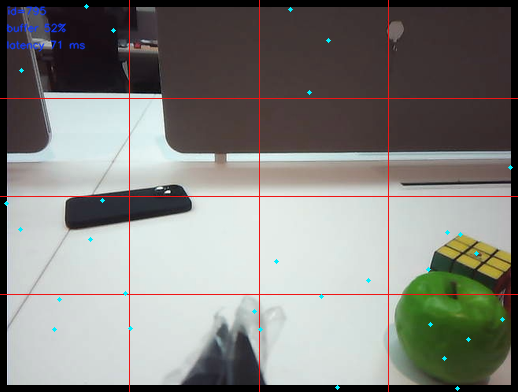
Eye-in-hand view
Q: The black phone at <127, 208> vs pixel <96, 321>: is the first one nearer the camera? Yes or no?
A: no
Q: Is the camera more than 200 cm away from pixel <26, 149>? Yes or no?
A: no
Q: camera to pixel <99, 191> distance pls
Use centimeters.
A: I'd estimate 55.8 cm.
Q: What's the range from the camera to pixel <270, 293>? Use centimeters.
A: It's about 36.3 cm away.
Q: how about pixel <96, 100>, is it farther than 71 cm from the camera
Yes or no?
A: yes
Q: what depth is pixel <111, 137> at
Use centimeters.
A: Around 81.8 cm.
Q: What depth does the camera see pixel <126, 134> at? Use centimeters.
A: Estimated at 84.4 cm.
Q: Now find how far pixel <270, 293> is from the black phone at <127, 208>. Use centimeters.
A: roughly 24.7 cm
